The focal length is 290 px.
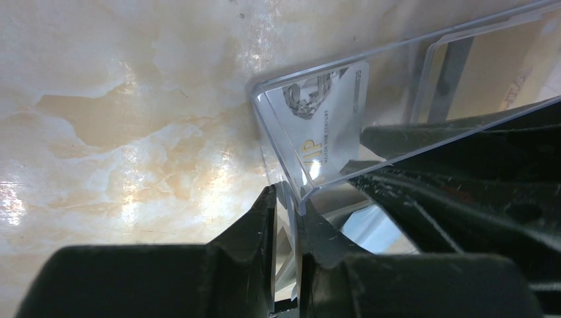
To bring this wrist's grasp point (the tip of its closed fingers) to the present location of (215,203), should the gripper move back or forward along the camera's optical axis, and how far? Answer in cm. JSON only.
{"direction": "forward", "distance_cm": 2.2}

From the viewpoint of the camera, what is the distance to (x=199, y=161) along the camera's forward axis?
14.4 centimetres

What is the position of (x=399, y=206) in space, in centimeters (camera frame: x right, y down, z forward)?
(5.4, 2.3, 13.6)

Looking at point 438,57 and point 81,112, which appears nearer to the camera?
point 81,112

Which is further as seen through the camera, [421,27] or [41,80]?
[421,27]

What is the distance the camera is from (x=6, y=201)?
0.121 m

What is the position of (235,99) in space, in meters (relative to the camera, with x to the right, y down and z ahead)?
(-0.022, -0.026, 0.127)

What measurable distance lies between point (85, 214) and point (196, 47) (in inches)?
4.07

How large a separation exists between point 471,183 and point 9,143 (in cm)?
17.3

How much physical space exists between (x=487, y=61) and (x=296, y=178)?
131 mm

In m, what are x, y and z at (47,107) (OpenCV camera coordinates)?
(-0.085, -0.018, 0.101)

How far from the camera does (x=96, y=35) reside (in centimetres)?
9.1

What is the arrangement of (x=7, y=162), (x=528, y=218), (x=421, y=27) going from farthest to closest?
(x=421, y=27)
(x=7, y=162)
(x=528, y=218)

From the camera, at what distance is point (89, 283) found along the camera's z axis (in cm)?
3.1

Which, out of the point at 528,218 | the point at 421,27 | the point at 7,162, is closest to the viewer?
the point at 528,218

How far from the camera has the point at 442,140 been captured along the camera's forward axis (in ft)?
0.422

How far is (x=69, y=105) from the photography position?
0.103m

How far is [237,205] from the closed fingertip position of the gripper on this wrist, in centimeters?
4.5

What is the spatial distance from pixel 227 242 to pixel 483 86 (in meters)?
0.187

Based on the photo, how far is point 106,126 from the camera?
0.374ft

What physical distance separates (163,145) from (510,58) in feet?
0.667

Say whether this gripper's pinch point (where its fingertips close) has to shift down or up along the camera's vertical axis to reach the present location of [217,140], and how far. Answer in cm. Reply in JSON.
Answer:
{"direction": "up", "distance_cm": 2.8}

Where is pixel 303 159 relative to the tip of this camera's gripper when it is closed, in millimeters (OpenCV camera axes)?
(10, -19, 14)

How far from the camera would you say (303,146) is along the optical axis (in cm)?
15.8

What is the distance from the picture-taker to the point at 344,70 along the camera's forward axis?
0.135 meters

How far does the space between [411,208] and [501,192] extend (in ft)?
0.125

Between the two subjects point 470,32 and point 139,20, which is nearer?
point 139,20
